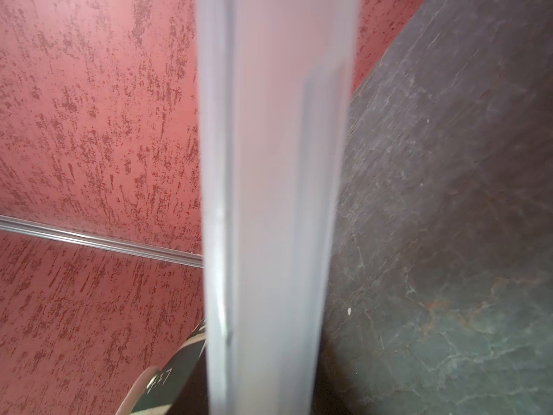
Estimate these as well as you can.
| point 447,75 ↔ point 76,106 distance (centimetres) | 54.5 |
| 3D dist point 403,309 to point 523,261 (centimetres) | 9.2 |
| 3D distance between point 369,85 and point 474,243 (centimetres) | 24.2 |
| point 403,309 depth from viewpoint (centimetres) | 22.7 |
| point 523,261 z-depth (centimetres) | 16.5 |
